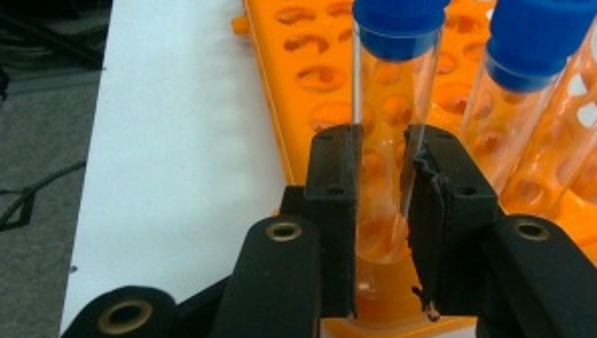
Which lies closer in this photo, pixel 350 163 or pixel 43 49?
pixel 350 163

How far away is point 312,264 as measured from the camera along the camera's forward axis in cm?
6.4

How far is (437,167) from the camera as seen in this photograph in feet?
0.265

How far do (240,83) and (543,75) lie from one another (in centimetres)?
18.3

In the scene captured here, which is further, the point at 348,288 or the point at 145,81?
the point at 145,81

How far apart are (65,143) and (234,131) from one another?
104.8 centimetres

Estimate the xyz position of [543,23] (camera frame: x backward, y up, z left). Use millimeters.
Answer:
(-64, 23, -38)

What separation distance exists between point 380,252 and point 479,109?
37mm

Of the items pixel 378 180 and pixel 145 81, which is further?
pixel 145 81

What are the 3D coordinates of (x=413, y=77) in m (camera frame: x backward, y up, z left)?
(-0.065, 0.014, -0.018)

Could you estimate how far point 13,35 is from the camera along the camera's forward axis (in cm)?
125.9

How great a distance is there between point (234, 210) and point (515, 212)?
0.361 ft

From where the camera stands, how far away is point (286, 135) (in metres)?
0.144

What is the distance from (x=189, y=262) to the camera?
0.172 metres

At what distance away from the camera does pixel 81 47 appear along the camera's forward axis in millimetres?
1248

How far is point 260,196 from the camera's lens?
18.9 centimetres

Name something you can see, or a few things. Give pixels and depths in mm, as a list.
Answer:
- orange rack [316,37]: 178 mm

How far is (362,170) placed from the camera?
0.263ft
